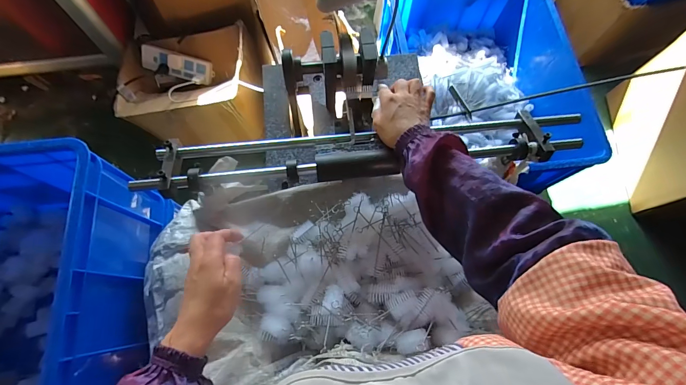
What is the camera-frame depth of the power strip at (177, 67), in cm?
113.9
